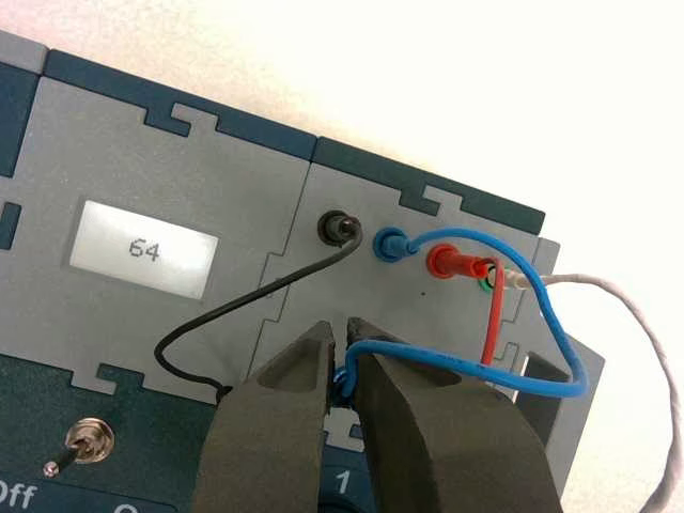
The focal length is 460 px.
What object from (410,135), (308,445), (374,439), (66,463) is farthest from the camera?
(410,135)

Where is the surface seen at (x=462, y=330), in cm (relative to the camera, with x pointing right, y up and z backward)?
(4.9, -3.1, -19.0)

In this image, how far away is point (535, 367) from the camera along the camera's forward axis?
0.199 metres

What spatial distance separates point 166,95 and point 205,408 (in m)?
0.119

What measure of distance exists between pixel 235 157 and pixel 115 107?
4.6 cm

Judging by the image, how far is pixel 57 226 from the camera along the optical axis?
6.21 inches

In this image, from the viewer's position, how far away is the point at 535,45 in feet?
0.862

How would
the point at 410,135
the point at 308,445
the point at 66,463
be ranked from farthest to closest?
1. the point at 410,135
2. the point at 66,463
3. the point at 308,445

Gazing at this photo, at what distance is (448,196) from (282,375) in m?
0.117

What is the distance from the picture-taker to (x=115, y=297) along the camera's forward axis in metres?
0.164

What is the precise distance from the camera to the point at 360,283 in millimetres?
181

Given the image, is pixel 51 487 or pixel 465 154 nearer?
pixel 51 487

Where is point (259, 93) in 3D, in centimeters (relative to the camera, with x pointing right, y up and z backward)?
(-4.2, 8.2, -22.7)

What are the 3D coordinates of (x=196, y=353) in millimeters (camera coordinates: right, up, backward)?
(-56, -37, -170)

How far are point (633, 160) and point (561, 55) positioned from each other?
7.7 cm

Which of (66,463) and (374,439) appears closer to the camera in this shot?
(374,439)

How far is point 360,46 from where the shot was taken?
23.8cm

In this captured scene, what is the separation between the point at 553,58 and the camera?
0.870 ft

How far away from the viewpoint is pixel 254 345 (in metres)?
0.175

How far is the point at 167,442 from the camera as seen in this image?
0.170 m

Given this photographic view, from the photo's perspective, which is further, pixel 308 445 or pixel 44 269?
pixel 44 269

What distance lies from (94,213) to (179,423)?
8.5 centimetres

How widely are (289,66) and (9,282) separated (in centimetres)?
15.9
